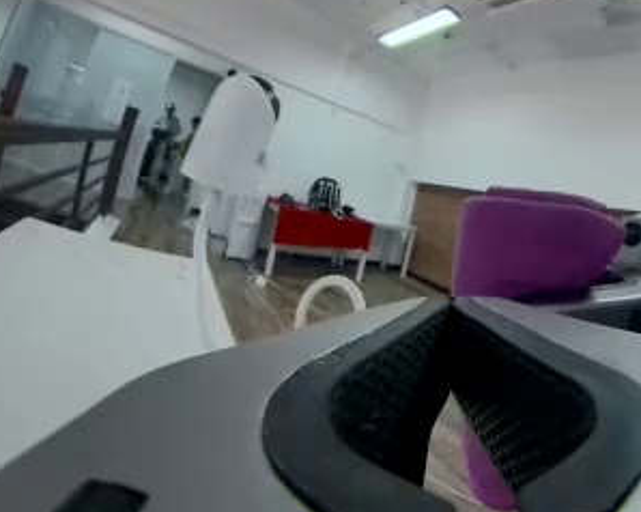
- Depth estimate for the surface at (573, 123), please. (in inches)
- I'd estimate 102.1 inches.
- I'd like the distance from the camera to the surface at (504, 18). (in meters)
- That's 1.948 meters.
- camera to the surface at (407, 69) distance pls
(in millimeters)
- The camera is 4651 millimeters from the surface at (407, 69).
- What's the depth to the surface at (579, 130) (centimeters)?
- Its depth is about 253.5 centimeters.
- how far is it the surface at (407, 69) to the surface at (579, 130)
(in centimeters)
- Around 312.1 centimeters.
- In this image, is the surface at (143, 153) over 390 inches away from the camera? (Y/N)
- N
